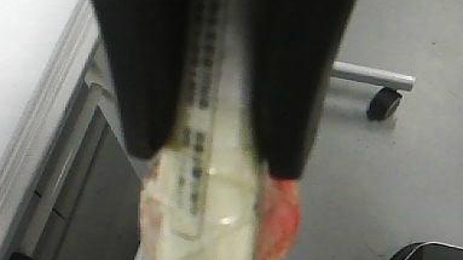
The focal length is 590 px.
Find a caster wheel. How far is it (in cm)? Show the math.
Location: (385, 102)
Edge pixels: (375, 120), (391, 90)
Size in the image = √((391 − 375)² + (120 − 90)²) = 34 px
Real size ≈ 6.7 cm
Distance = focal length × real size ÷ size in the image = 590 × 6.7 ÷ 34 = 116.3 cm
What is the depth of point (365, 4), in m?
1.281
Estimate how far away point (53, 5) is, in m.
0.313
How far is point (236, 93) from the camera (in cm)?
8.1
